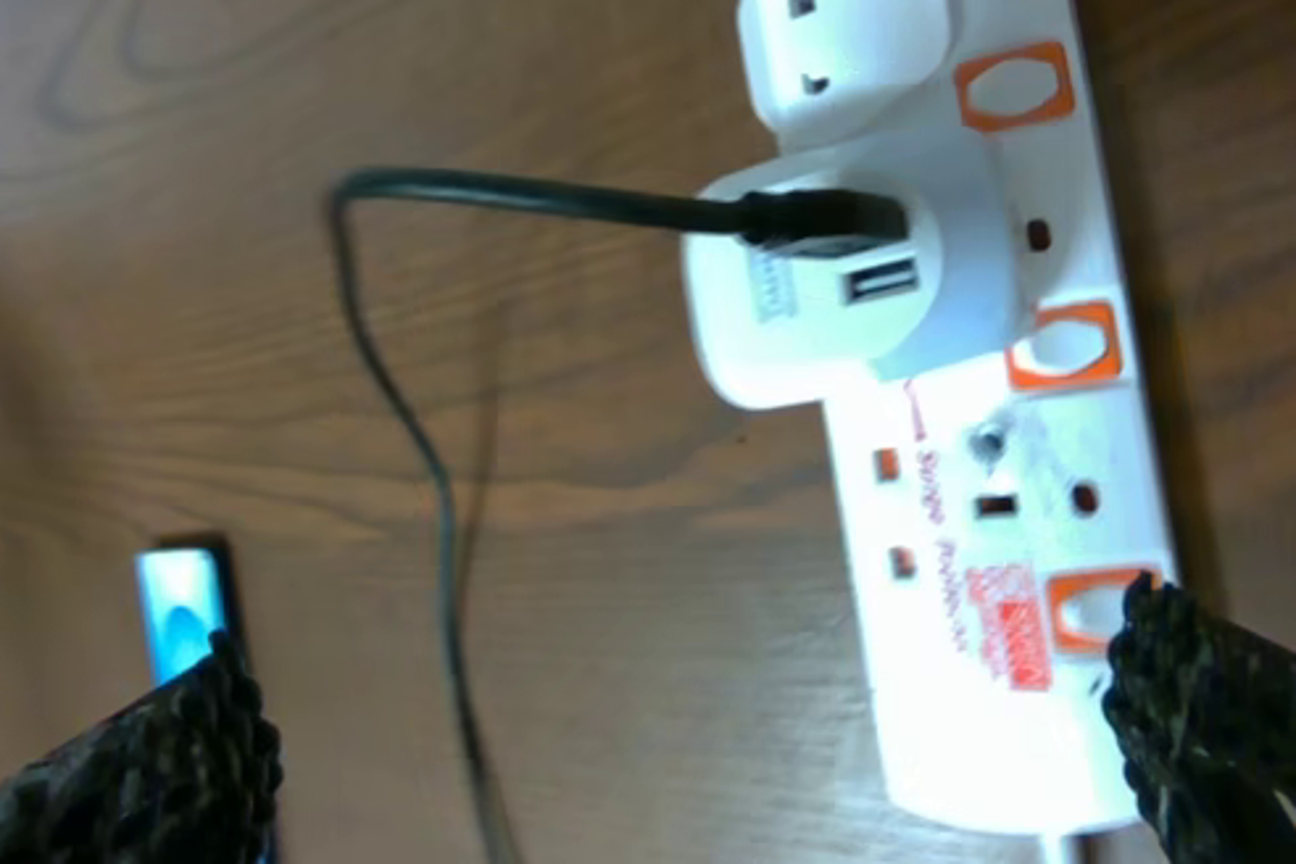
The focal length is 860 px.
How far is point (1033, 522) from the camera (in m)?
0.175
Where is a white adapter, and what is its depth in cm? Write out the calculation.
Pixel: (815, 325)
Endpoints: (690, 309), (1010, 223)
Size in the image = √((1010 - 690)² + (309 - 223)²) = 331 px
Actual size ≈ 6.6 cm
Depth = focal length · actual size / size in the image = 860 · 6.6 / 331 = 17.1 cm
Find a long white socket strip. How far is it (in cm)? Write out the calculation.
Pixel: (991, 454)
Endpoints: (828, 399), (1133, 341)
Size in the image = √((1133 - 828)² + (399 - 341)²) = 310 px
Actual size ≈ 6.3 cm
Depth = focal length · actual size / size in the image = 860 · 6.3 / 310 = 17.5 cm
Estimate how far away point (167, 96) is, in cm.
39.8
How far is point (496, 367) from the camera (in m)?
0.292
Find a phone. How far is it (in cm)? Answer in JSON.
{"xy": [188, 601], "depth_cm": 40.3}
